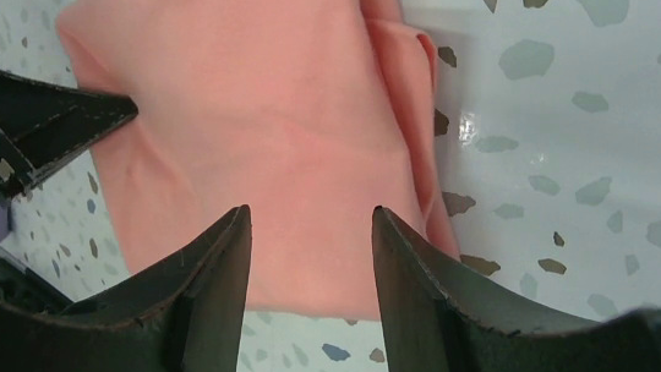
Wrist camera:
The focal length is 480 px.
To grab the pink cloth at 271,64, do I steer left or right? Relative to my fingers, the pink cloth at 271,64 is on my left.
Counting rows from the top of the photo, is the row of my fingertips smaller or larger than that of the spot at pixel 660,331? The row number is smaller for the fingertips.
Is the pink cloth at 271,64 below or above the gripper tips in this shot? The pink cloth at 271,64 appears above the gripper tips in the shot.
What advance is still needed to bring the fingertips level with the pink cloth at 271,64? Projected onto the approach axis, the distance from the fingertips to the pink cloth at 271,64 comes to 9.3 cm.
